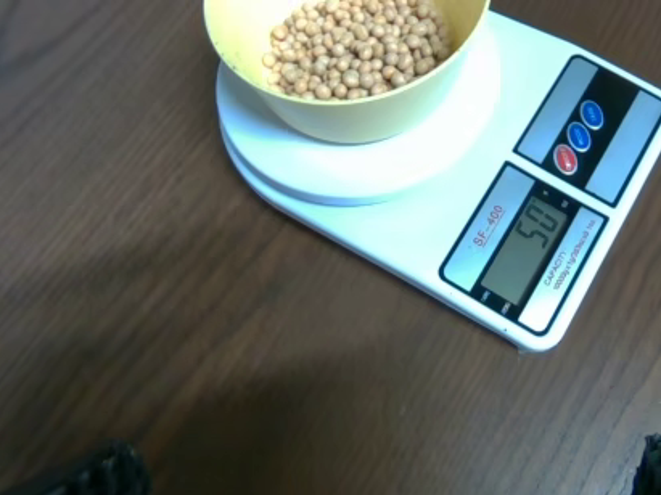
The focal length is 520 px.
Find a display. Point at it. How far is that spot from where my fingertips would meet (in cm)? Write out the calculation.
Where the fingertips would meet: pixel (388, 475), depth: about 9.5 cm
Display: pixel (539, 225), depth: about 24.3 cm
Ahead = object depth - fingertip depth = 24.3 - 9.5 = 14.8 cm
Right of the fingertips: about 6.9 cm
Down from the fingertips: about -6.4 cm
Distance = sqrt(ahead^2 + right^2 + down^2) = sqrt(14.8^2 + 6.9^2 + (-6.4)^2) = 17.5 cm
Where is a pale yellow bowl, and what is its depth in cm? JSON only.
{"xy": [370, 119], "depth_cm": 21.4}
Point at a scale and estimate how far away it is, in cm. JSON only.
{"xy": [481, 203], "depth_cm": 24.7}
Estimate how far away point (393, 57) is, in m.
0.243
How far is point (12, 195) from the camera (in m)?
0.296
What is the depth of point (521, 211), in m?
0.245
